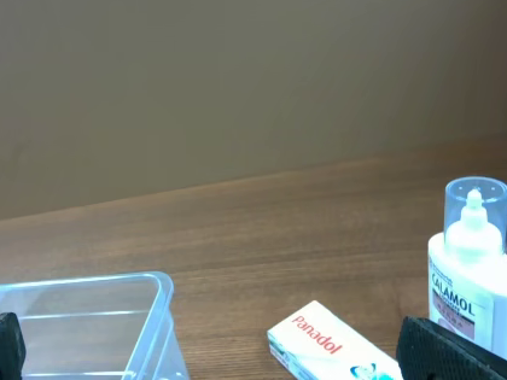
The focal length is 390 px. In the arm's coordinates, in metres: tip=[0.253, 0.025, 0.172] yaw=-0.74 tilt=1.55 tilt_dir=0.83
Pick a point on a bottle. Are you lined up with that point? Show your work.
Bottle: at (478, 286)
Spot straight below the gripper: below the image
Offset right in the image: about 0.121 m
Offset up in the image: about 0.098 m
Image right, in the arm's axes = (cos(yaw), sin(yaw)) = (cos(-0.74), sin(-0.74)) = (0.738, -0.674)
Image up, in the arm's axes = (-sin(yaw), cos(yaw)) = (0.674, 0.738)
Move = offset right * image right + offset up * image up = 0.121 * (0.738, -0.674) + 0.098 * (0.674, 0.738) = (0.155, -0.009) m
Target = tip + move = (0.253, 0.025) + (0.155, -0.009) = (0.408, 0.016) m
Length of the move = sqrt(0.155^2 + (-0.009)^2) = 0.155 m
Lined up (within 0.02 m)? 0.155 >= 0.02, so no
